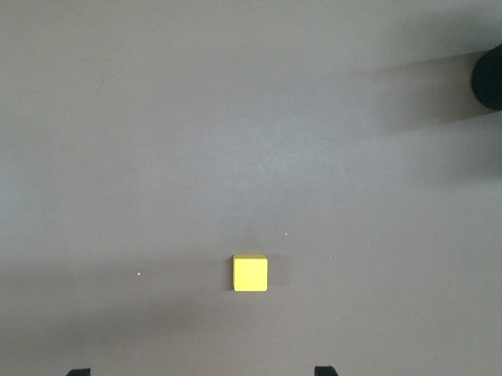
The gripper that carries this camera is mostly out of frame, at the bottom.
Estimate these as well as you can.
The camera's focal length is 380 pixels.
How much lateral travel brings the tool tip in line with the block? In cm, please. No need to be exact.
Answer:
Relative to the jaws, the side-to-side position of the block is 5 centimeters to the right.
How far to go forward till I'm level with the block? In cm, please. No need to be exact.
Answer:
Measured along the approach axis, the fingertips are short of the block by 41 centimeters.
